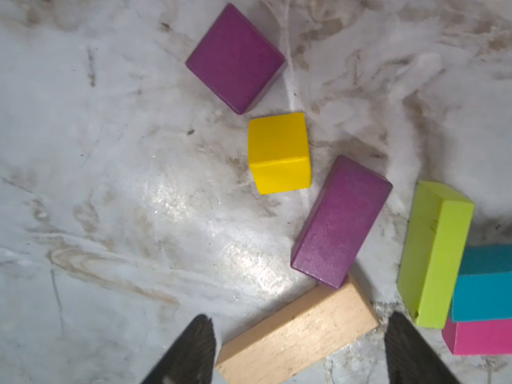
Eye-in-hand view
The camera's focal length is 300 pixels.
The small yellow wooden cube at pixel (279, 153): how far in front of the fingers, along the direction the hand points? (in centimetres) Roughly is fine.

approximately 6 cm

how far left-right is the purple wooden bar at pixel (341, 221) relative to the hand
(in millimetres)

right: 20 mm

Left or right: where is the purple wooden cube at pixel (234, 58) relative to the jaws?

left

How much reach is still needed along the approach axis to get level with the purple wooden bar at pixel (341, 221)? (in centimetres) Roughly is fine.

approximately 6 cm

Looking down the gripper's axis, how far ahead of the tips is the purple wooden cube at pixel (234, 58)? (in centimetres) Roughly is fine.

approximately 6 cm

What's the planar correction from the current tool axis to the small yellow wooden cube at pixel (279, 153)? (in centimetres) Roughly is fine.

left: 1 cm / up: 3 cm

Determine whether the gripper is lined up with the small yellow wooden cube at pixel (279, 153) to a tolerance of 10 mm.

no

